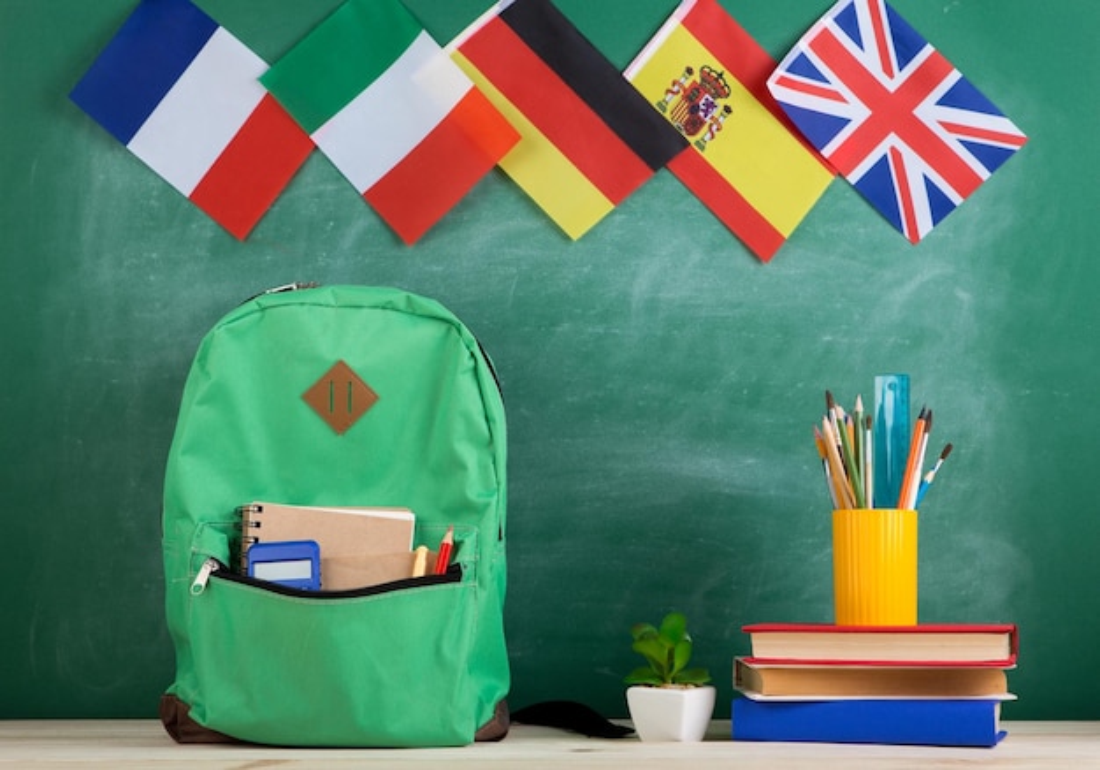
Question: Longest visible extent of the red book at (884, 644)? Roughly is fine.
Answer: 0.2 metres.

Question: width of the green backpack? Roughly is fine.
Answer: 0.3 metres.

Question: The yellow pencil cup — real length? Roughly is fine.
Answer: 0.1 metres.

Question: Estimate how far from the lens the green backpack is. Roughly is fine.
Answer: 1.8 metres.

Question: Next: overall length of the blue book at (870, 723). Roughly is fine.
Answer: 0.2 metres.

Question: Compute the depth of the spiral notebook at (338, 538) in camera coordinates. Roughly is fine.
Answer: 1.7 metres.

Question: In this picture, how far from the camera is the red book at (884, 644)? Roughly is fine.
Answer: 1.7 metres.

Question: Please tell me the depth of the yellow pencil cup as seen from the camera. Roughly is fine.
Answer: 1.8 metres.

